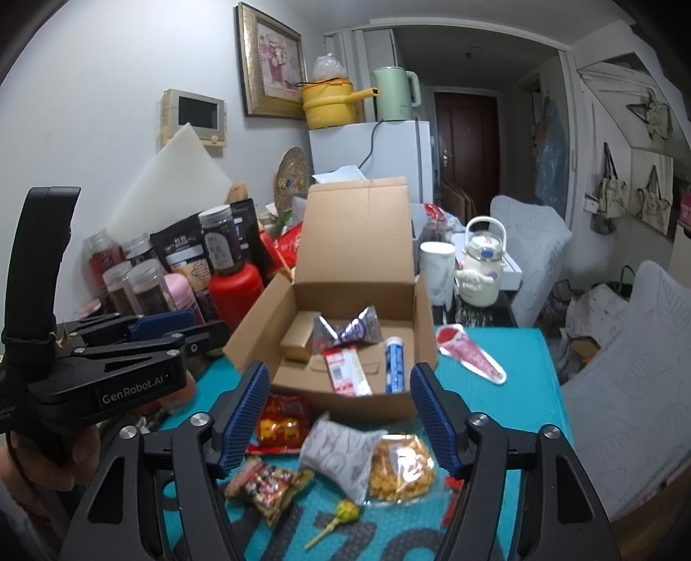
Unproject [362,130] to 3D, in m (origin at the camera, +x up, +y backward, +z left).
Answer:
(0.661, -0.918, -0.092)

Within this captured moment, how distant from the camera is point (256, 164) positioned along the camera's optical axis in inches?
32.34

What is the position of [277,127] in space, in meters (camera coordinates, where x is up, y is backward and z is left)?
(0.665, -0.889, 0.251)

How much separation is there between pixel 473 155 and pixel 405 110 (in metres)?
2.950

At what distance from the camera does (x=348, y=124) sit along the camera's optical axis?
36.39 inches

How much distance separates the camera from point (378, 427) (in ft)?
1.046

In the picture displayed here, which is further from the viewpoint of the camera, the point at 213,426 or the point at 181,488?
the point at 213,426

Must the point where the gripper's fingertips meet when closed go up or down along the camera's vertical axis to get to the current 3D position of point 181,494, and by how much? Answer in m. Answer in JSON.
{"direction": "down", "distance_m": 0.016}

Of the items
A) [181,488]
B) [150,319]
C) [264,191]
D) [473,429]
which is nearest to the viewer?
[181,488]

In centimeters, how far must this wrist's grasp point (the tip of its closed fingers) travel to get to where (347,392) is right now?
26.9

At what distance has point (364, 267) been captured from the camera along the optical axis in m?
0.491

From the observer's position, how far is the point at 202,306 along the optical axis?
508mm

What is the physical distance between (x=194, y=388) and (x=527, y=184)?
3.396m

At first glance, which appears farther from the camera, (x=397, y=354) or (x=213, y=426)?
(x=397, y=354)

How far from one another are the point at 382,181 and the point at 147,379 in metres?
0.571

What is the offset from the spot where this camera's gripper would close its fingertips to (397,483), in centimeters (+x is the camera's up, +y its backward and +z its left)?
(-16.9, -10.3, -6.1)

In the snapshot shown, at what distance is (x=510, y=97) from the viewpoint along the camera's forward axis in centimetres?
213.0

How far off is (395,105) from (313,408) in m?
1.055

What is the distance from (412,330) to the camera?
1.591 feet

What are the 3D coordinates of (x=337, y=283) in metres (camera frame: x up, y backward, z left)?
(0.021, -0.494, 0.004)

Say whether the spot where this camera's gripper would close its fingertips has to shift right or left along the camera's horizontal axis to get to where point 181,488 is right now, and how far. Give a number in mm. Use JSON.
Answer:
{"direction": "left", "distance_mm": 44}

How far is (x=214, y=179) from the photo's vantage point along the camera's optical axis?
0.612m

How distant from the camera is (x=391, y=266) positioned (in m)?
0.480

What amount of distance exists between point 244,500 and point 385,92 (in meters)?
1.231

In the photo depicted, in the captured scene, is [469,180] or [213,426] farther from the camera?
[469,180]

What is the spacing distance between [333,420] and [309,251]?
326 mm

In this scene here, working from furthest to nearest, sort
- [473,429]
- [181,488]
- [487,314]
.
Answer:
[487,314] > [473,429] > [181,488]
